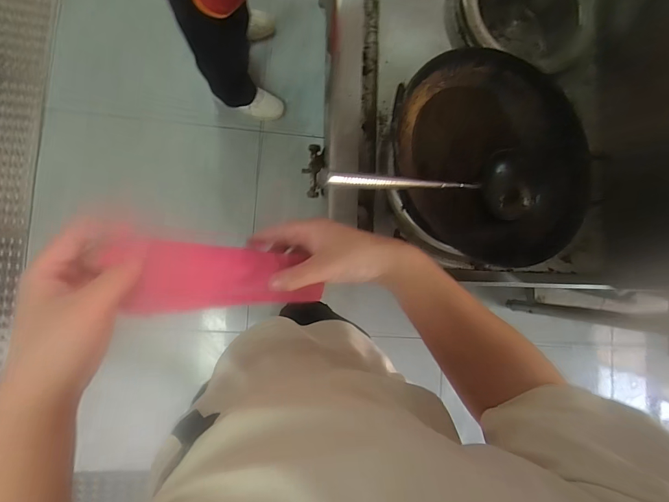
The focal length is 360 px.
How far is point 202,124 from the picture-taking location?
1447 mm

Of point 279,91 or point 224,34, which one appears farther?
point 279,91

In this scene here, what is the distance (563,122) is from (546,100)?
54 mm

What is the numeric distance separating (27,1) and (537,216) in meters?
1.967

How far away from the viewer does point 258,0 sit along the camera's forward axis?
1.573 meters

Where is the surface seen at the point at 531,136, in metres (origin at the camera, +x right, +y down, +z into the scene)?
(0.399, -0.231, 0.735)

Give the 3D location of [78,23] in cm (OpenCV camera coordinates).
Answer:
(-98.0, -87.0, 139.3)

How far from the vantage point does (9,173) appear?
1.420 meters

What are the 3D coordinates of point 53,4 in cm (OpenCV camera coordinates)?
(-109.2, -95.9, 141.3)

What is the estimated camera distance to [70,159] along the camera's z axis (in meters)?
1.370

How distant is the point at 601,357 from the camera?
70.20 inches

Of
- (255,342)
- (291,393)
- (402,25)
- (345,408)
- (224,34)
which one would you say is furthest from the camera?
(224,34)

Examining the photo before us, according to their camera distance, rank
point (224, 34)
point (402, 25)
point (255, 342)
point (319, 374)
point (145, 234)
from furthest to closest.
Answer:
point (145, 234) → point (224, 34) → point (402, 25) → point (255, 342) → point (319, 374)

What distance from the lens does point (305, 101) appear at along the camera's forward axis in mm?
1562

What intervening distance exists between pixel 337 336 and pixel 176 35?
1.390m

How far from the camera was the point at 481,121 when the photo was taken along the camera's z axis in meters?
0.689

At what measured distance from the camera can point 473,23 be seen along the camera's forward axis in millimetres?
771

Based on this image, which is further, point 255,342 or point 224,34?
point 224,34

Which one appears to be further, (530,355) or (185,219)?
(185,219)

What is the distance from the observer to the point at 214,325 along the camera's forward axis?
1347 millimetres

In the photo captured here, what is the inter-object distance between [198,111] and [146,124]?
0.206 metres

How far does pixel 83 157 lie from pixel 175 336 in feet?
2.510

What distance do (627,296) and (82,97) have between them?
2189 millimetres
